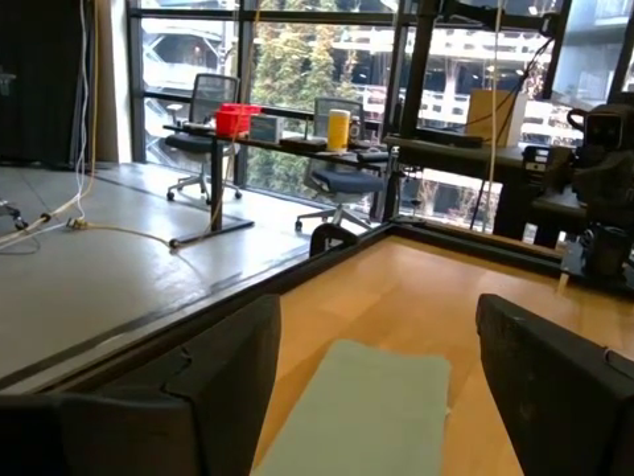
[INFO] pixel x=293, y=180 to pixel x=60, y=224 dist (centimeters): 179
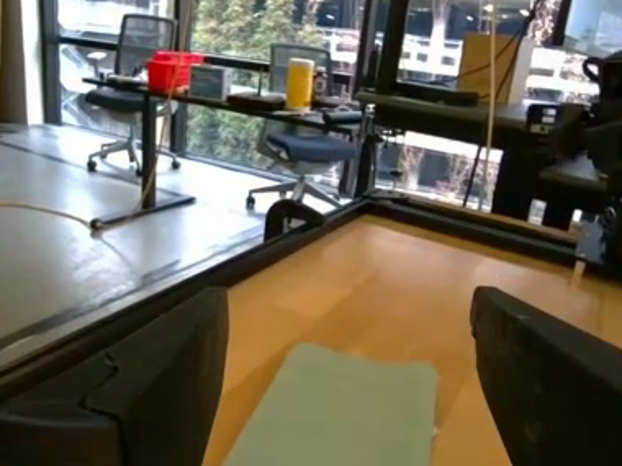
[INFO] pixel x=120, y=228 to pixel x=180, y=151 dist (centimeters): 132
